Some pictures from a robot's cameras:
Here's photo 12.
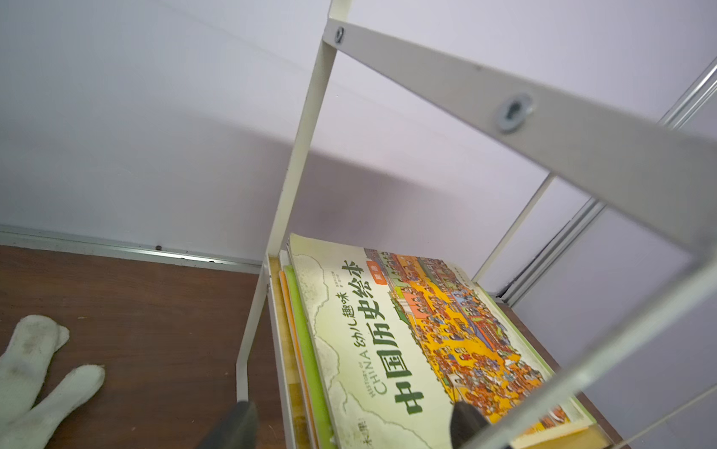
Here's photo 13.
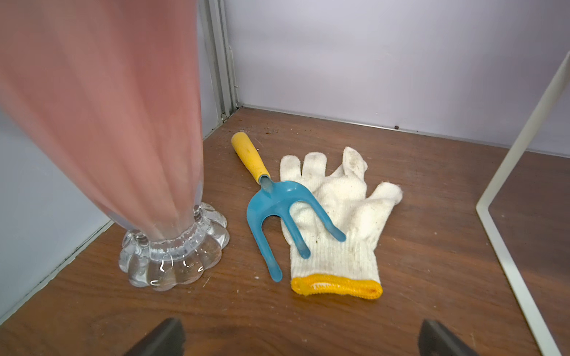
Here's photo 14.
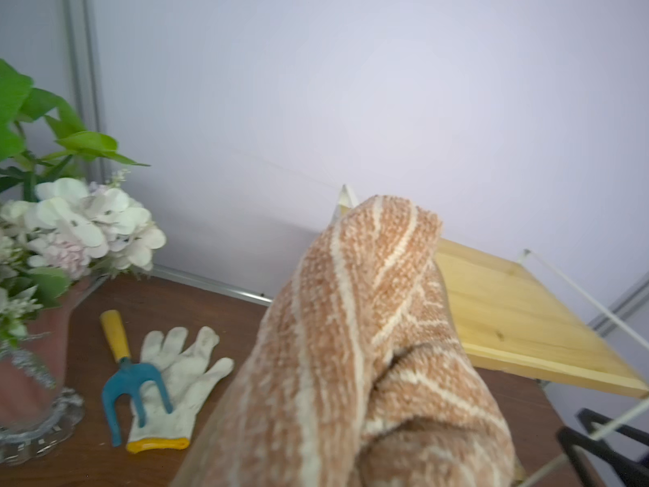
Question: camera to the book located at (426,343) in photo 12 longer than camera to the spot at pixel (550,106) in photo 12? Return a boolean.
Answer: true

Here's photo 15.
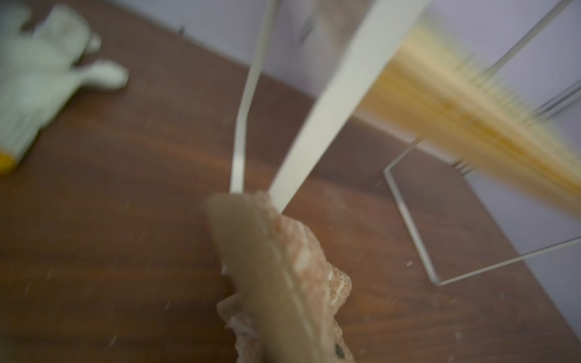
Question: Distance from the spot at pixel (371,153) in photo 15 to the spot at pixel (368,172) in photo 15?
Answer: Between the spot at pixel (368,172) in photo 15 and the spot at pixel (371,153) in photo 15, the distance is 61 millimeters.

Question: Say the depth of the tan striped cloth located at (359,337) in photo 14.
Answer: From the look of it, the tan striped cloth located at (359,337) in photo 14 is 65 millimeters from the camera.

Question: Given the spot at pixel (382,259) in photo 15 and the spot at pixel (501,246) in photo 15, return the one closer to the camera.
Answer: For the spot at pixel (382,259) in photo 15 versus the spot at pixel (501,246) in photo 15, closer to the camera is the spot at pixel (382,259) in photo 15.

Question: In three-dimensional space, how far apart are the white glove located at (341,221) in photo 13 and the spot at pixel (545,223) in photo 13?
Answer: As the crow flies, the white glove located at (341,221) in photo 13 to the spot at pixel (545,223) in photo 13 is 223 millimeters.

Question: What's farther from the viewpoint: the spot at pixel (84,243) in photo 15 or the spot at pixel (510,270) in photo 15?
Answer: Ranking the spot at pixel (84,243) in photo 15 and the spot at pixel (510,270) in photo 15 by depth, the farther comes out as the spot at pixel (510,270) in photo 15.

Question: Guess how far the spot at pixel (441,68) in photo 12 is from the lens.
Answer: Seen from the camera, the spot at pixel (441,68) in photo 12 lies at a depth of 84 millimeters.

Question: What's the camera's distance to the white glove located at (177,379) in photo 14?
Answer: From where the picture was taken, the white glove located at (177,379) in photo 14 is about 431 millimeters away.

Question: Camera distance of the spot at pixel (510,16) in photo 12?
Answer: The camera is separated from the spot at pixel (510,16) in photo 12 by 420 millimeters.

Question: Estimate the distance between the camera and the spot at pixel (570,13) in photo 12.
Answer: The estimated depth of the spot at pixel (570,13) in photo 12 from the camera is 442 millimeters.

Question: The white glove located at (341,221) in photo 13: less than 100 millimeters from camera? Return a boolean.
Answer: false

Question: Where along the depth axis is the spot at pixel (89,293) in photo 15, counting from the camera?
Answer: The camera sees the spot at pixel (89,293) in photo 15 at a depth of 129 millimeters.

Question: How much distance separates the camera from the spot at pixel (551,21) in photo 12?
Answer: Measured from the camera, the spot at pixel (551,21) in photo 12 is 440 millimeters away.

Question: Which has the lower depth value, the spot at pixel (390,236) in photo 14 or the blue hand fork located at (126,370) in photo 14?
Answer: Between the spot at pixel (390,236) in photo 14 and the blue hand fork located at (126,370) in photo 14, the one that comes first in depth is the spot at pixel (390,236) in photo 14.

